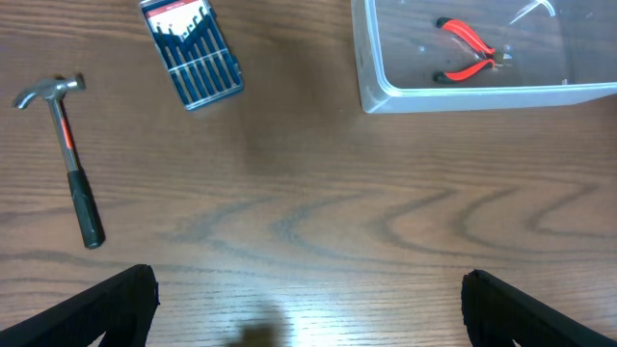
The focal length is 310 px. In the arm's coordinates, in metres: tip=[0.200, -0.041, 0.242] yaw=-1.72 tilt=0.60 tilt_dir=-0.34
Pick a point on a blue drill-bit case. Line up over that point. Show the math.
Blue drill-bit case: at (200, 62)
Going straight down, the gripper lands at: (279, 235)
Error right in the picture ≈ -0.092 m
Error up in the picture ≈ 0.189 m
Picture right, in the arm's axes = (cos(yaw), sin(yaw)) = (cos(-1.72), sin(-1.72)) = (-0.149, -0.989)
Picture up, in the arm's axes = (-sin(yaw), cos(yaw)) = (0.989, -0.149)
Move = error right * picture right + error up * picture up = -0.092 * (-0.149, -0.989) + 0.189 * (0.989, -0.149) = (0.201, 0.063) m
New position = tip + move = (0.200, -0.041) + (0.201, 0.063) = (0.401, 0.022) m
Distance to move = sqrt(0.201^2 + 0.063^2) = 0.211 m
Already lined up (within 0.02 m)? 0.211 >= 0.02, so no
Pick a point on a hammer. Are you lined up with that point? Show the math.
Hammer: at (50, 88)
Going straight down, the gripper lands at: (279, 235)
Error right in the picture ≈ -0.245 m
Error up in the picture ≈ 0.153 m
Picture right, in the arm's axes = (cos(yaw), sin(yaw)) = (cos(-1.72), sin(-1.72)) = (-0.149, -0.989)
Picture up, in the arm's axes = (-sin(yaw), cos(yaw)) = (0.989, -0.149)
Move = error right * picture right + error up * picture up = -0.245 * (-0.149, -0.989) + 0.153 * (0.989, -0.149) = (0.188, 0.220) m
New position = tip + move = (0.200, -0.041) + (0.188, 0.220) = (0.388, 0.179) m
Distance to move = sqrt(0.188^2 + 0.220^2) = 0.289 m
Lined up (within 0.02 m)? 0.289 >= 0.02, so no
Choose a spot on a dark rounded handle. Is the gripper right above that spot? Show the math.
Dark rounded handle: at (91, 226)
Going straight down, the gripper lands at: (279, 235)
Error right in the picture ≈ -0.192 m
Error up in the picture ≈ 0.010 m
Picture right, in the arm's axes = (cos(yaw), sin(yaw)) = (cos(-1.72), sin(-1.72)) = (-0.149, -0.989)
Picture up, in the arm's axes = (-sin(yaw), cos(yaw)) = (0.989, -0.149)
Move = error right * picture right + error up * picture up = -0.192 * (-0.149, -0.989) + 0.010 * (0.989, -0.149) = (0.038, 0.188) m
New position = tip + move = (0.200, -0.041) + (0.038, 0.188) = (0.238, 0.147) m
Distance to move = sqrt(0.038^2 + 0.188^2) = 0.192 m
Lined up (within 0.02 m)? 0.192 >= 0.02, so no
